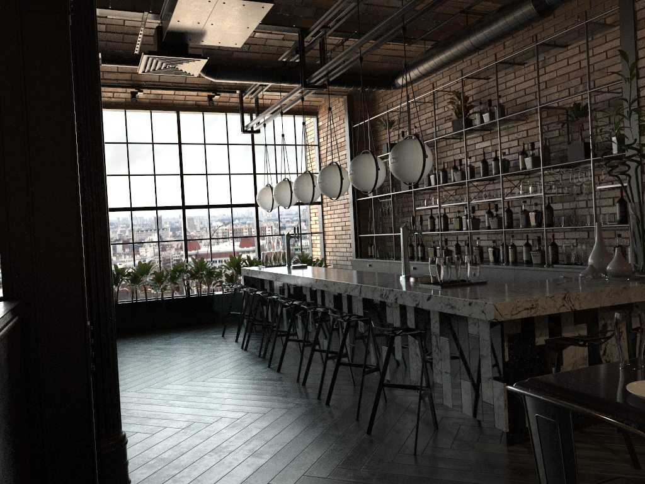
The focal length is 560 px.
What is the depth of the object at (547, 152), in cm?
541.1
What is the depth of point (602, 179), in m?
4.87
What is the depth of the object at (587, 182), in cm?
485.5
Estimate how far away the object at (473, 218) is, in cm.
644.6
